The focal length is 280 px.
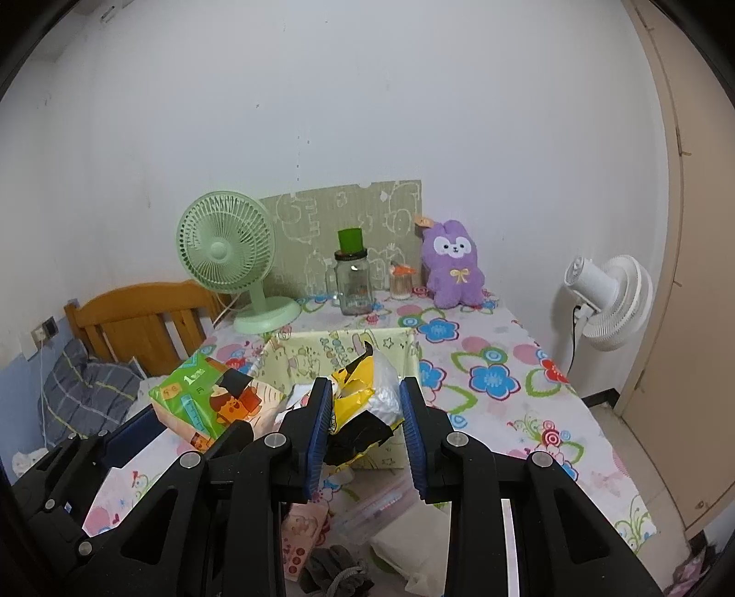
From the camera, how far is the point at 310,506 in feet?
0.780

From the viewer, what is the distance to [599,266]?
71.2 centimetres

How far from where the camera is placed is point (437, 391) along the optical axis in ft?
1.267

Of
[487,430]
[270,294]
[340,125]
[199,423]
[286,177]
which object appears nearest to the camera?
[199,423]

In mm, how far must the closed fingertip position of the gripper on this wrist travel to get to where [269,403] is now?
63

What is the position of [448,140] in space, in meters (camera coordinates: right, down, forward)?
(0.204, -0.428, 0.580)

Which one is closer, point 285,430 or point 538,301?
point 285,430

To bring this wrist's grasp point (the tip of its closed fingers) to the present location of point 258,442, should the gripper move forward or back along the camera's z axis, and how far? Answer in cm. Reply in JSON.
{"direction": "back", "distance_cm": 5.5}

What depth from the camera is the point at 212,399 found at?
0.440 feet

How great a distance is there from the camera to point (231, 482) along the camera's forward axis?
6.2cm

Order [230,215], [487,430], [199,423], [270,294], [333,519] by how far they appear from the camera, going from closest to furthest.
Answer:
[199,423]
[333,519]
[487,430]
[230,215]
[270,294]

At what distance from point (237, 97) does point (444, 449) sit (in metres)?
0.817

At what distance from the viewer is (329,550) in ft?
0.583

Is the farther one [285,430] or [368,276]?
[368,276]

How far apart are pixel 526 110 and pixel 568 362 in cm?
76.0

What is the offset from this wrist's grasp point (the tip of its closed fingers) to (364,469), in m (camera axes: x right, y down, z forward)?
(-0.002, 0.136, 0.154)

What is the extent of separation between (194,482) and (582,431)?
15.75 inches

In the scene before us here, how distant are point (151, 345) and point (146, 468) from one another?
70.9cm

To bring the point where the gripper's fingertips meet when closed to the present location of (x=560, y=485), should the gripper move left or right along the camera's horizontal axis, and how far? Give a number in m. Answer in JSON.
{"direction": "right", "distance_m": 0.050}

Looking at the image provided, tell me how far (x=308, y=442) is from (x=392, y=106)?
0.715m

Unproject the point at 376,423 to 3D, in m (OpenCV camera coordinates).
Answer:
(0.004, 0.042, 0.103)

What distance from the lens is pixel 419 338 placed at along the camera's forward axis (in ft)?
1.690

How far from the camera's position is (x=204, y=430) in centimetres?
12.2

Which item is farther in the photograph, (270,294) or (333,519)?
(270,294)

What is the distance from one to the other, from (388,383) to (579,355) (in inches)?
44.60

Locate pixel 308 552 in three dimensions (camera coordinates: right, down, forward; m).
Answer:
(-0.052, 0.219, 0.188)

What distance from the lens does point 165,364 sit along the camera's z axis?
836 mm
